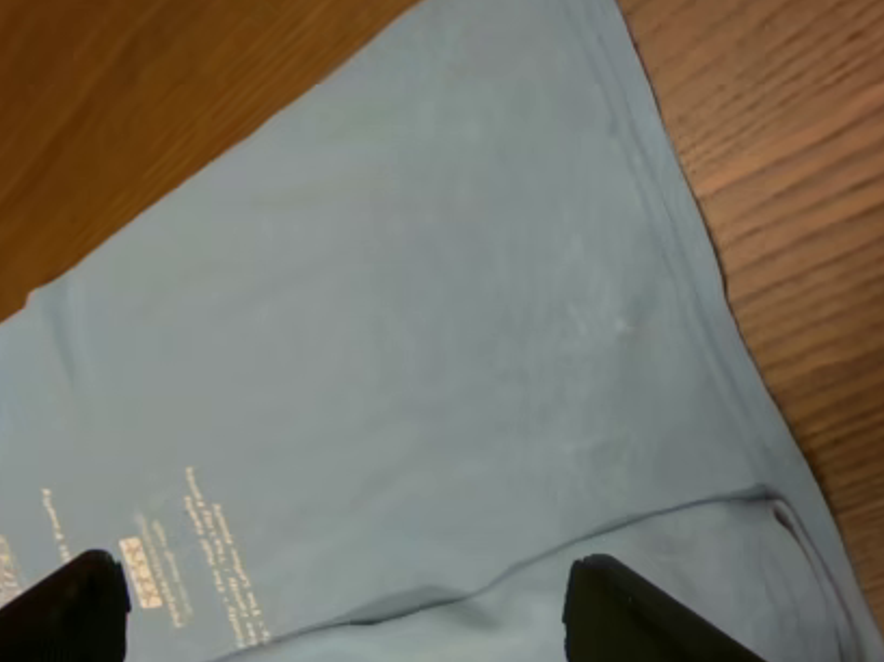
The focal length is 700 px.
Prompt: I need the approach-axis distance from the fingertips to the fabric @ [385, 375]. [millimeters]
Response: The fabric @ [385, 375] is 196 mm ahead.

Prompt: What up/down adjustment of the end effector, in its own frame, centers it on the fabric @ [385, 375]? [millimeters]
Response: It's 71 mm down.

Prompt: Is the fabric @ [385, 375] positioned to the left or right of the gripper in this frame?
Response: Right for the fabric @ [385, 375].

